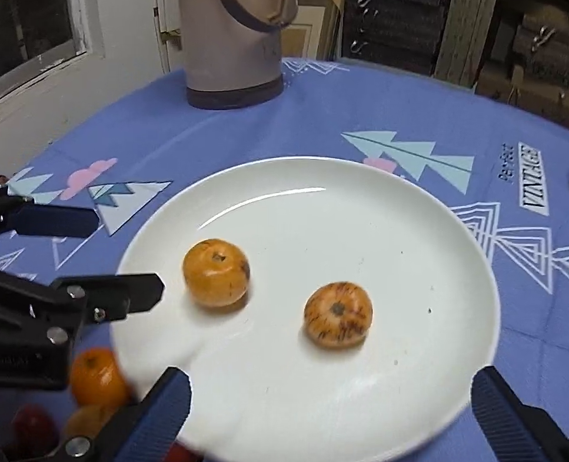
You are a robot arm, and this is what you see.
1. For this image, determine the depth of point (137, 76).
139 cm.
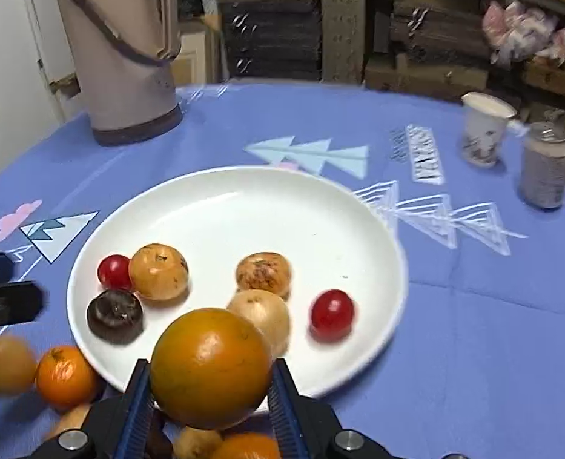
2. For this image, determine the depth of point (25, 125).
126 cm.
